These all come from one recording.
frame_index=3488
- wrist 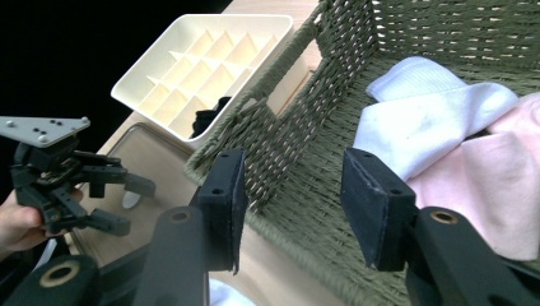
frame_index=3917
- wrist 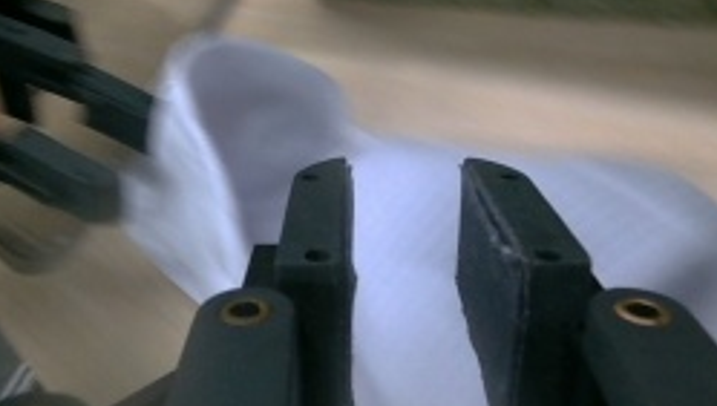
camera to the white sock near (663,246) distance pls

I'd estimate 5.9 inches.

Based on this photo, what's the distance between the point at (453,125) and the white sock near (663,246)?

Somewhere around 3.0 inches.

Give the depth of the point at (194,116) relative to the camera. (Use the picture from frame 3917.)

It's about 7.8 inches away.

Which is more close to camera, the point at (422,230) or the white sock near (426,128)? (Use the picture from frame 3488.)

The point at (422,230), it seems.

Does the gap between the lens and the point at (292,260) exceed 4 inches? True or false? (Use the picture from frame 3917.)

false

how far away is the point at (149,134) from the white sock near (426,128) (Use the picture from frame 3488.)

The distance is about 16.5 inches.

